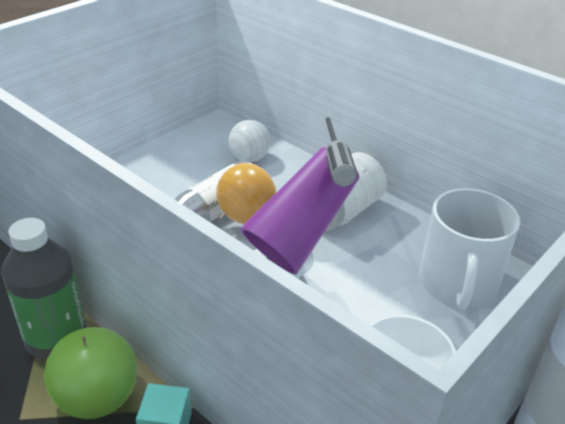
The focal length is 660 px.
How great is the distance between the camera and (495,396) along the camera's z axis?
474mm

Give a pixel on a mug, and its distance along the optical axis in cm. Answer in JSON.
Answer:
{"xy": [467, 251], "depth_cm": 64.7}

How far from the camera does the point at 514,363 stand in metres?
0.475

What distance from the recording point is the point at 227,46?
3.070 ft

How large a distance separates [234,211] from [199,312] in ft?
0.799

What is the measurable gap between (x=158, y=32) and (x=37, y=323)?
43.0cm

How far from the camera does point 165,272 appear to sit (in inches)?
19.93

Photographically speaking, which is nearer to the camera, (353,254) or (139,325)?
(139,325)

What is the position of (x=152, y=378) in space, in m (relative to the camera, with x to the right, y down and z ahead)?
(-0.121, 0.156, 0.612)

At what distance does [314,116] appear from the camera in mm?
880

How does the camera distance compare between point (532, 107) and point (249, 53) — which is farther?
point (249, 53)

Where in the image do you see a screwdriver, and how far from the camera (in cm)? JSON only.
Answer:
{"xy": [340, 160], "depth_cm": 58.7}

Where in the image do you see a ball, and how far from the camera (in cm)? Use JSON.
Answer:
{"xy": [249, 140], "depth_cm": 85.8}

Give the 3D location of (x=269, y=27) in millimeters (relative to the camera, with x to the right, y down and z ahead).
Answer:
(-17, -243, 862)

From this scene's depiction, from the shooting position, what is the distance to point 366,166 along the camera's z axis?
78.5cm

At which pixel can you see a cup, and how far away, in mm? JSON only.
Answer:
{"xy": [298, 214], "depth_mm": 613}

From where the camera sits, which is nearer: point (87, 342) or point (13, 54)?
point (87, 342)

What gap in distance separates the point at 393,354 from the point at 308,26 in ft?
1.803

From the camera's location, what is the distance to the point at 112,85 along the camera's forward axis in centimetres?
83.7

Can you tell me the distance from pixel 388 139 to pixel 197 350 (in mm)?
398

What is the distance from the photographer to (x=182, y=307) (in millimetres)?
512
